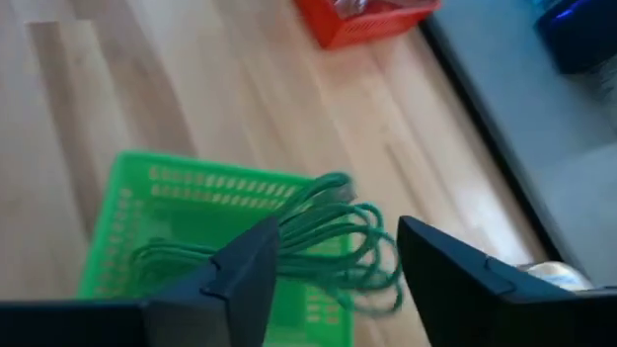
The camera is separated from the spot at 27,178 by 21.4 cm.
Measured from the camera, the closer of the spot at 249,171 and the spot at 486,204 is the spot at 249,171.
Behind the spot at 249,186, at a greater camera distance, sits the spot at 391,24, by 13.0 cm.
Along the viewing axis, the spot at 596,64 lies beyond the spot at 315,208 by 203.6 cm.
